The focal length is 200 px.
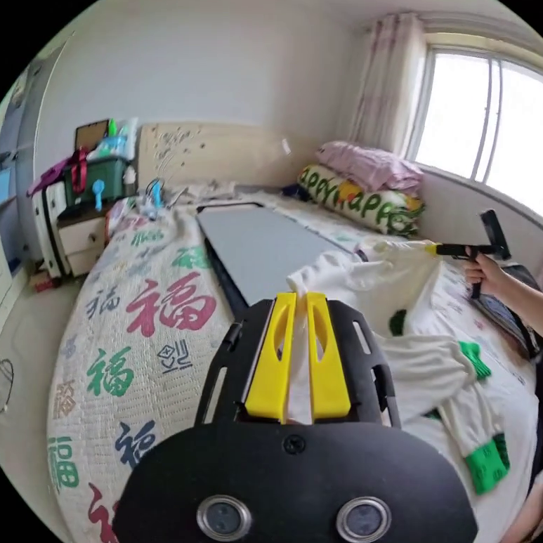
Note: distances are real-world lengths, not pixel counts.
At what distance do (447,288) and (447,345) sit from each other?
0.558 meters

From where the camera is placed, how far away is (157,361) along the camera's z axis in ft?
1.233

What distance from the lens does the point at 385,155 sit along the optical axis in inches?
56.69

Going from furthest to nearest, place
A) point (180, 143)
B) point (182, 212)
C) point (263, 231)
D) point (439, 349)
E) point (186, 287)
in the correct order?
point (180, 143)
point (182, 212)
point (263, 231)
point (186, 287)
point (439, 349)

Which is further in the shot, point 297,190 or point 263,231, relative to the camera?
point 297,190

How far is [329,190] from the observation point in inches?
70.69

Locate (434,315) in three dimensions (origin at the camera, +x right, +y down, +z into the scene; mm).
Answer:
(560, 144, 518)

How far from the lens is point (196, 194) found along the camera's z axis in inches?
65.59

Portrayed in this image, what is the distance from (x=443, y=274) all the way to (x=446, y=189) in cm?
109.0

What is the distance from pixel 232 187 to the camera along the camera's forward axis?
1849 millimetres

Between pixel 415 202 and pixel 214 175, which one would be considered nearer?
pixel 415 202

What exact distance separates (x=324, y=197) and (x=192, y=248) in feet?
4.899

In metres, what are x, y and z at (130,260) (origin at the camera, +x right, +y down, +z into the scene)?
(-0.612, -0.057, 0.741)

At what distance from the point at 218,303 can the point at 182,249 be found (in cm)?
40.4

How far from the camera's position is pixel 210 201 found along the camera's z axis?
1666 millimetres

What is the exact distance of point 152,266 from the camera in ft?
2.344

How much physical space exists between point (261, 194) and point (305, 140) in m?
1.124

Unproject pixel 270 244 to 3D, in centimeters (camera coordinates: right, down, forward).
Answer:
(-0.7, -12.6, 90.6)

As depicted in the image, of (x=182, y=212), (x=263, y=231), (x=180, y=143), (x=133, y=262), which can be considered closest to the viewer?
(x=133, y=262)

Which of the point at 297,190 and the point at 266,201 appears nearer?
the point at 266,201

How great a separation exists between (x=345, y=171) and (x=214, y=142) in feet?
4.711

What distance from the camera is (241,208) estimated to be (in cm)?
145.6

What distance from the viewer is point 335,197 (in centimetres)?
174.6
